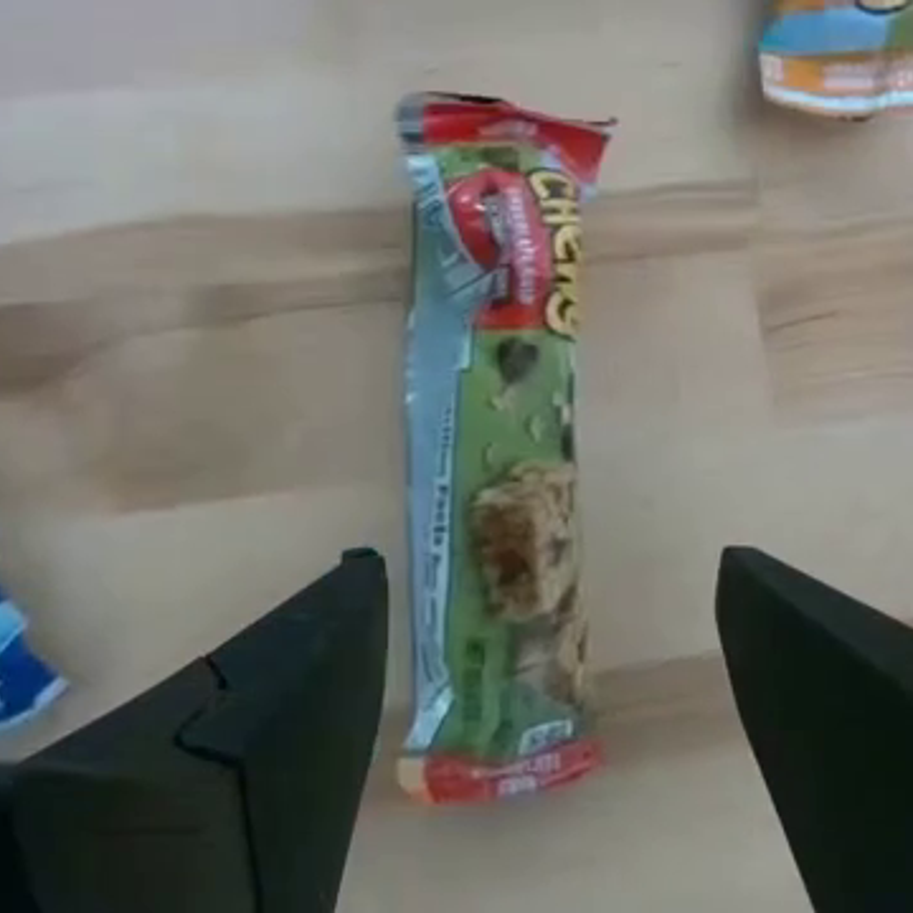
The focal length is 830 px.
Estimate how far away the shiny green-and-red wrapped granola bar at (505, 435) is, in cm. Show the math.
Physical span: about 12.5 cm
Edge pixels: (505, 102), (505, 795)
Span in pixels = 795 - 102 = 693 px
Depth = focal length * physical span / span in pixels = 830 * 12.5 / 693 = 15.0 cm
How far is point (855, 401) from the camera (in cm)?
17.8
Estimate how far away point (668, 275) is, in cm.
17.7
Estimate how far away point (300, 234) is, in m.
0.17
